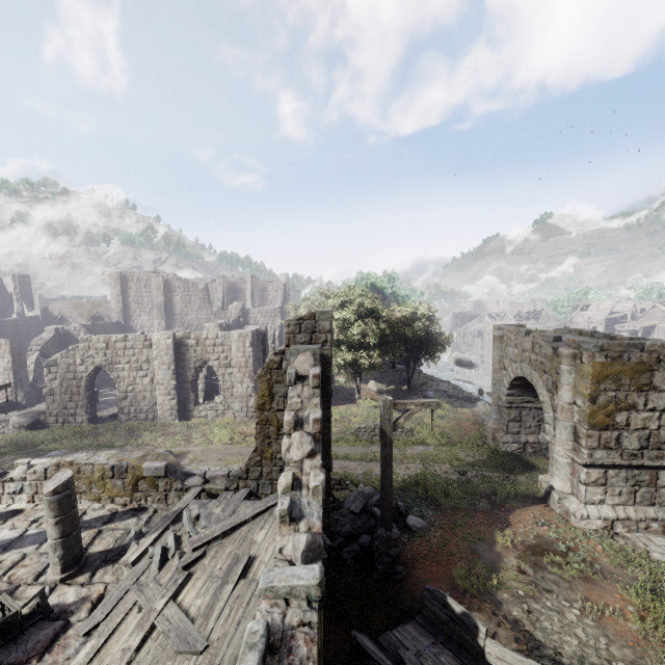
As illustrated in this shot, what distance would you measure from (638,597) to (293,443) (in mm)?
8680

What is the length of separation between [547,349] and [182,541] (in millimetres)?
13325

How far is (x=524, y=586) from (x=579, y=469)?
457 cm

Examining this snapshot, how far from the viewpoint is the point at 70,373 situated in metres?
21.4

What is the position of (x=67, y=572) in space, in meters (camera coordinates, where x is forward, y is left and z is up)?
(7.31, 5.84, -5.26)

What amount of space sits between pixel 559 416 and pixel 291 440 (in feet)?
32.2

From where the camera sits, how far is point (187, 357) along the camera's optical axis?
21.7m

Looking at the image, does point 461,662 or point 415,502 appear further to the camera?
point 415,502

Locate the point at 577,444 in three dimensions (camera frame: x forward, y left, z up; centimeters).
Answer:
(1096, -807, -368)

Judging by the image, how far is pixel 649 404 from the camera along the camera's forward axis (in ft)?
33.7

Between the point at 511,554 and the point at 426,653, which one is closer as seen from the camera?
the point at 426,653

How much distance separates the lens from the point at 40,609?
6.61 metres

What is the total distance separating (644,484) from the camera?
1053cm

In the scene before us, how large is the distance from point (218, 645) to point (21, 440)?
21.0m

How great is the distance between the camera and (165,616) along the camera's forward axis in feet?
19.4

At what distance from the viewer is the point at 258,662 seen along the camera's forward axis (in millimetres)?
3330

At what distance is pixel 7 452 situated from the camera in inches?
701

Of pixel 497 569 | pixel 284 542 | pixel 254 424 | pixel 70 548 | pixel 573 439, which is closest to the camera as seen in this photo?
pixel 284 542

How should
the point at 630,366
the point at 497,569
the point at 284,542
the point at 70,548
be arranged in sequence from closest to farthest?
the point at 284,542 → the point at 70,548 → the point at 497,569 → the point at 630,366

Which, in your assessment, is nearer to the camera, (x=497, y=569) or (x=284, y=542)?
(x=284, y=542)

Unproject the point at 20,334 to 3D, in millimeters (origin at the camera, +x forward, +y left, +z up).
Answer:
(37500, 35215, -176)

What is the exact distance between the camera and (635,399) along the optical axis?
10.2 metres

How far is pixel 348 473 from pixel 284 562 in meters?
9.71
